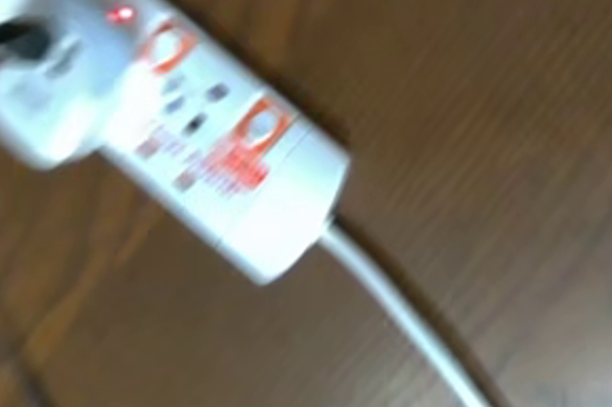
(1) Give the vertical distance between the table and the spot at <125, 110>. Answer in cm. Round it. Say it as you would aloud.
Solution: three centimetres
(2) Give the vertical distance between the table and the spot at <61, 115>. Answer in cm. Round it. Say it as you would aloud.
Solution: six centimetres
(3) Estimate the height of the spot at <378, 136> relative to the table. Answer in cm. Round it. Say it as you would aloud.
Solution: zero centimetres
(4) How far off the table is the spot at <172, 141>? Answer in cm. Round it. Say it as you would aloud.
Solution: three centimetres
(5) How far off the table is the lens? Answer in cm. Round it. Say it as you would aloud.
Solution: thirty-one centimetres
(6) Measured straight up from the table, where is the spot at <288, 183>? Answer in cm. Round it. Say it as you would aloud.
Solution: three centimetres
